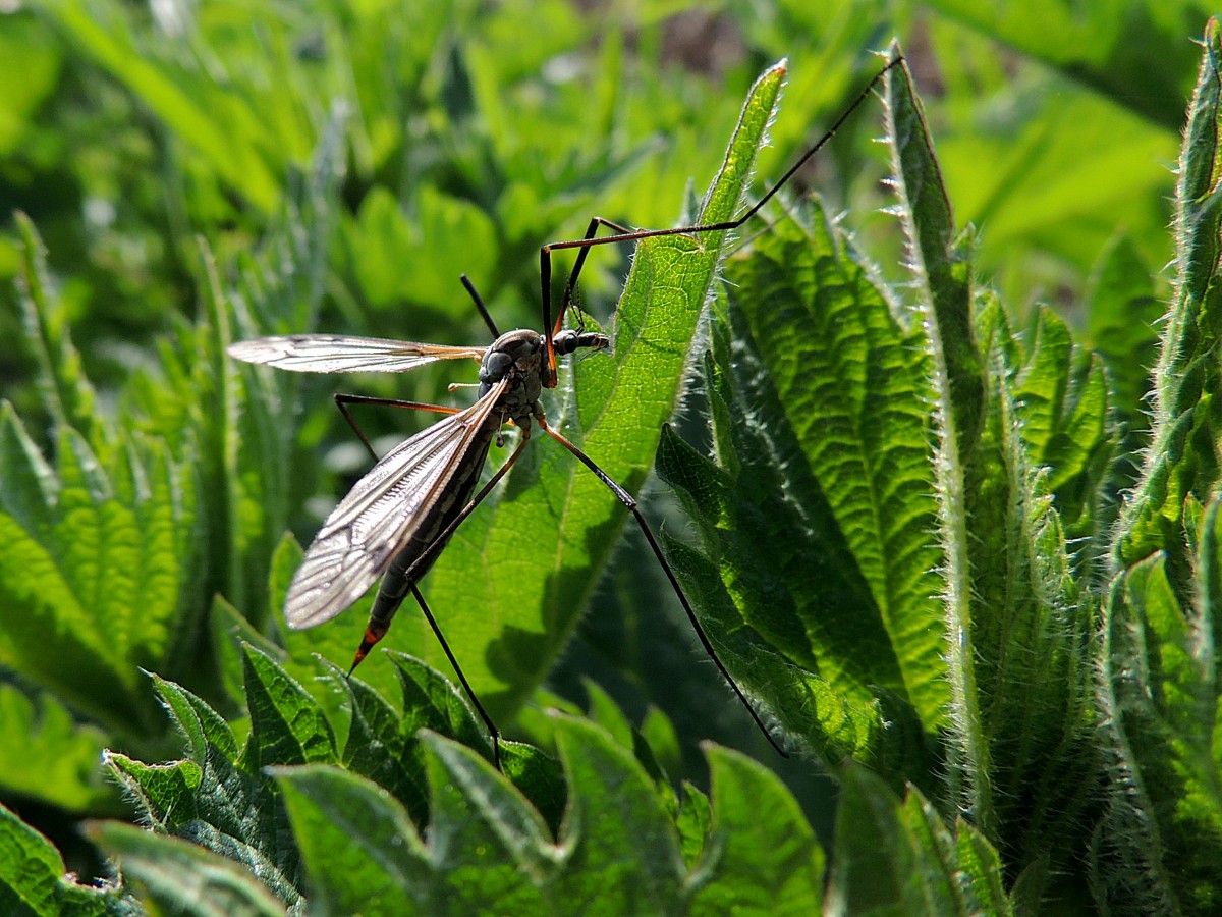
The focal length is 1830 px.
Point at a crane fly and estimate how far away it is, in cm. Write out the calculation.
Pixel: (458, 450)
Endpoints: (287, 622), (898, 54)
Apparent size = sqrt((898 - 287)^2 + (622 - 54)^2) = 834 px
Actual size ≈ 5.0 cm
Depth = focal length * actual size / apparent size = 1830 * 5.0 / 834 = 11.0 cm
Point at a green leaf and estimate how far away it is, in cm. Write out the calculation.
Pixel: (552, 483)
Endpoints: (469, 679), (782, 72)
Apparent size = sqrt((782 - 469)^2 + (679 - 72)^2) = 683 px
Actual size ≈ 3.8 cm
Depth = focal length * actual size / apparent size = 1830 * 3.8 / 683 = 10.2 cm
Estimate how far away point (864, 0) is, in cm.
15.4
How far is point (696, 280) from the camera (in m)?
0.094
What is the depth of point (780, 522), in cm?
9.6
